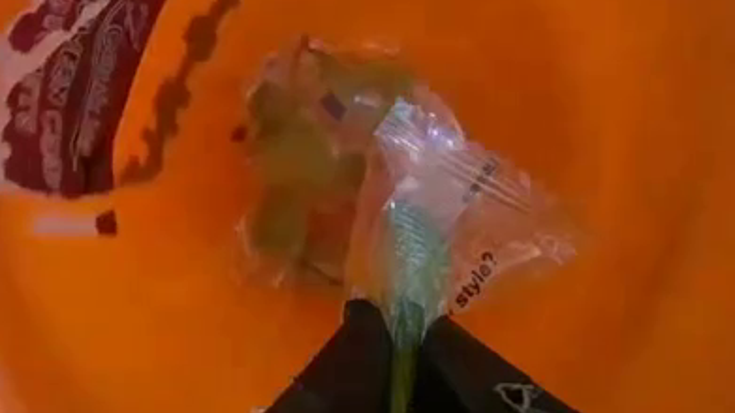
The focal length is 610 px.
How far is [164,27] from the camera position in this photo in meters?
0.149

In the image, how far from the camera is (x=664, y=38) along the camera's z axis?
0.456 feet

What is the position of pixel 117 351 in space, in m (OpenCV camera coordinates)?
(-0.053, 0.031, 0.126)

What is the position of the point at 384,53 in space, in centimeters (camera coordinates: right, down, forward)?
(0.5, -4.9, 19.6)

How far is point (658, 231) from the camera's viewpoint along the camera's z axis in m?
0.147

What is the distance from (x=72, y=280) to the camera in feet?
0.399

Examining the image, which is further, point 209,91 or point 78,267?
point 209,91

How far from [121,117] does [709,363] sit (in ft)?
0.457

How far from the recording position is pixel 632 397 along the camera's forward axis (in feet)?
0.423

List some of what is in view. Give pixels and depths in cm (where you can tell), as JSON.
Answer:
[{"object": "green-and-clear wrapped candy", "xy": [395, 237]}, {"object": "red packet", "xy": [81, 40], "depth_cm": 12.3}]

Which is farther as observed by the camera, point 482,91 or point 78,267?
point 482,91

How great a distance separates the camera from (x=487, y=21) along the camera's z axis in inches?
7.01

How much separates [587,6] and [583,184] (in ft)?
0.155

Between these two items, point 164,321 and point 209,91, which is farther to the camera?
point 209,91

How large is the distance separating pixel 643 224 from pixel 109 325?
0.127m

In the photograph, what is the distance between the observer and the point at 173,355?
137mm

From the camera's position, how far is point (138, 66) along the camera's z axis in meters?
0.147
